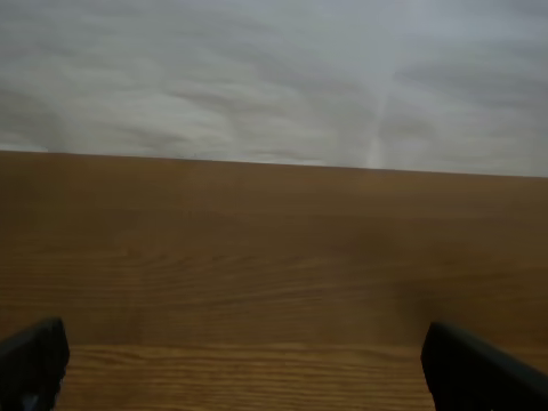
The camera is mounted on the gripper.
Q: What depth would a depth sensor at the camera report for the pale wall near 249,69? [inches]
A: 22.7 inches
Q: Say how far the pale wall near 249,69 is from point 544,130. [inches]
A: 20.9 inches
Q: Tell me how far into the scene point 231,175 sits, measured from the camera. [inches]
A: 23.7 inches
